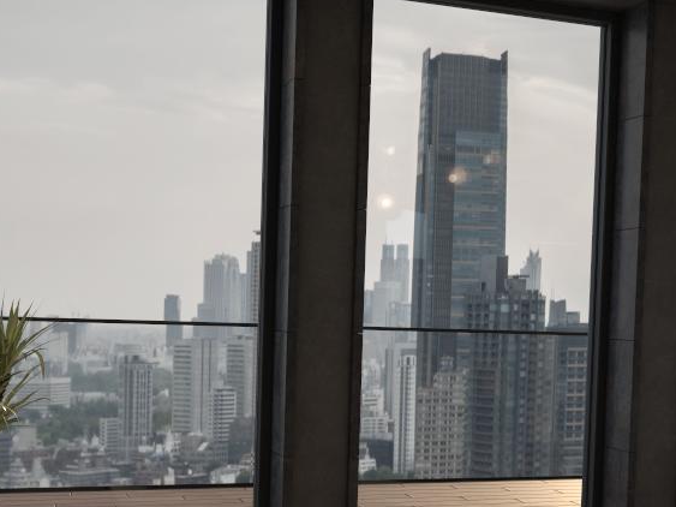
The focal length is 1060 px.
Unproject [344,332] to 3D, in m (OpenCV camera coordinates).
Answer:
(0.03, 0.38, 5.16)

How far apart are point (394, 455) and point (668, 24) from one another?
273 centimetres

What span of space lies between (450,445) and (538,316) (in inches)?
33.8

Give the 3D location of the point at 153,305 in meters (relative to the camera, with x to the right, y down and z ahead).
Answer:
(-0.89, 0.26, 5.16)

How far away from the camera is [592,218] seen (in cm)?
590

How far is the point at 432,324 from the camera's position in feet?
18.3

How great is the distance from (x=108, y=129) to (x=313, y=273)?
46.5 inches

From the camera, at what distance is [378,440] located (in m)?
5.47

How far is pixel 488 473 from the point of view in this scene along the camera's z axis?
5.65m

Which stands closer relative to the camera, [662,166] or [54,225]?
[54,225]

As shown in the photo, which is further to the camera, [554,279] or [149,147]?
[554,279]

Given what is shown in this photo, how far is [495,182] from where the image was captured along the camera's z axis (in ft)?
18.8

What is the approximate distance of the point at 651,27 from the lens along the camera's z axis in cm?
570

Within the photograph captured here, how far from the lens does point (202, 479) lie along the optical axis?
5.19 m

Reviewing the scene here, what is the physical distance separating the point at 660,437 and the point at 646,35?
7.07ft

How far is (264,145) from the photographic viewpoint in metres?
5.36

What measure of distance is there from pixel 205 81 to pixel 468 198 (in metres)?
1.49

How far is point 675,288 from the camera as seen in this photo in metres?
5.73

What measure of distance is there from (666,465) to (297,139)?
2.68m

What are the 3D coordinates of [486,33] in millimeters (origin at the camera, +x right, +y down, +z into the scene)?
(793, -1162, 5744)

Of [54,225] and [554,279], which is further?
[554,279]
